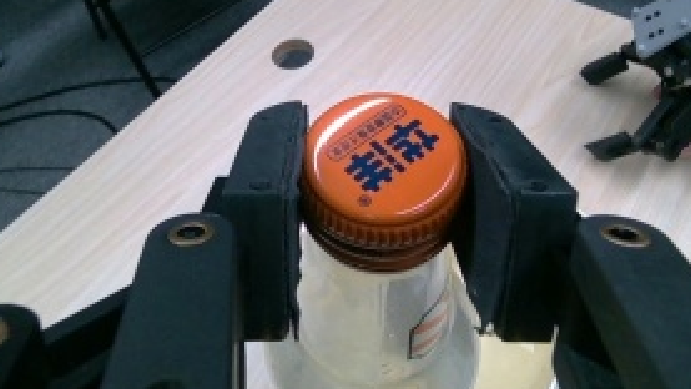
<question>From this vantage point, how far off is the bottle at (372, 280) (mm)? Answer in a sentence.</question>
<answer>The camera sees the bottle at (372, 280) at a depth of 93 mm.</answer>
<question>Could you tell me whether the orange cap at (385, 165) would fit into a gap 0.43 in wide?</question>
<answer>no</answer>
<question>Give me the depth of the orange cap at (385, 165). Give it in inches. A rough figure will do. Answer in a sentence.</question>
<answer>The z-distance from the camera to the orange cap at (385, 165) is 4 in.</answer>
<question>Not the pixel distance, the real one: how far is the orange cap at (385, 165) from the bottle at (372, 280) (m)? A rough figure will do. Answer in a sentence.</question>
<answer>Measured in 3D, the distance from the orange cap at (385, 165) to the bottle at (372, 280) is 0.02 m.</answer>
